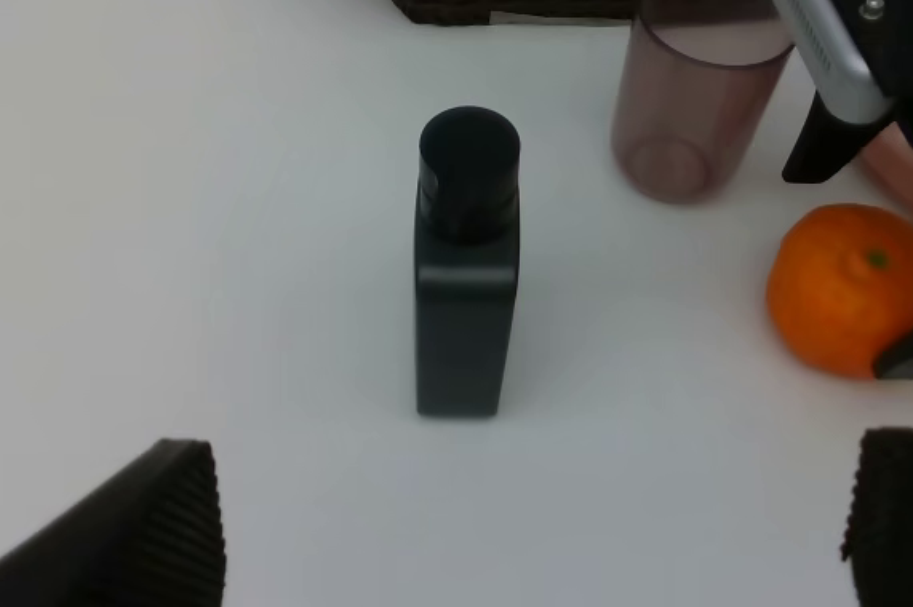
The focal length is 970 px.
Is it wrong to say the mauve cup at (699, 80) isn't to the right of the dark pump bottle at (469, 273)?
Yes
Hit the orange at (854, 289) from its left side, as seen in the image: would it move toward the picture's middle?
No
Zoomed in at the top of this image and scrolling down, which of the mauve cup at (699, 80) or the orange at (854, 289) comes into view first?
The mauve cup
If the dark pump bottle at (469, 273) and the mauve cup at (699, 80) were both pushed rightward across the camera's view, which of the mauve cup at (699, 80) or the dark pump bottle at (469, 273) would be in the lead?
The mauve cup
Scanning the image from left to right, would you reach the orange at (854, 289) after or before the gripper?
After
